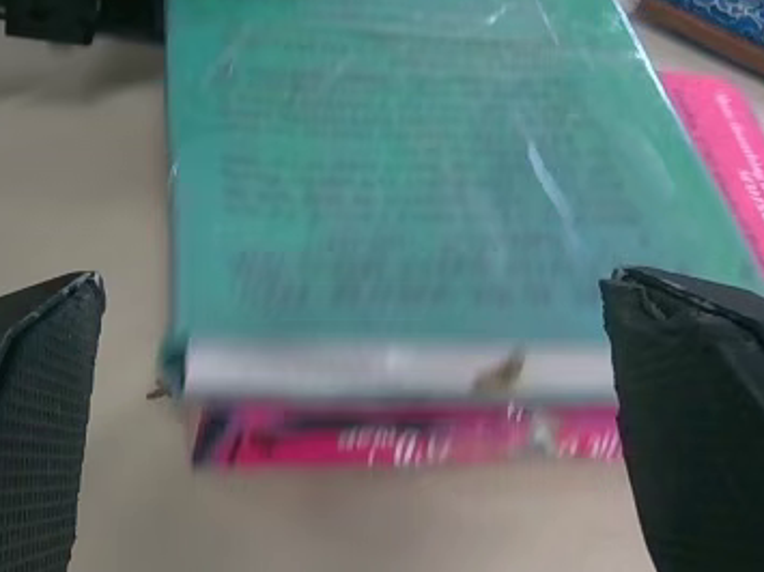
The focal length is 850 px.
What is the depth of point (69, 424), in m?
0.089
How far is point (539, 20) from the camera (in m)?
0.273
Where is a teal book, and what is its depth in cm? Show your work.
Location: (429, 140)
Edges: (169, 112), (675, 116)
Span in pixels = sqrt((675 - 169)^2 + (116 - 112)^2) = 506 px
Actual span: about 14.9 cm
Depth = focal length * actual span / span in pixels = 850 * 14.9 / 506 = 25.0 cm
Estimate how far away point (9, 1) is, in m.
0.258
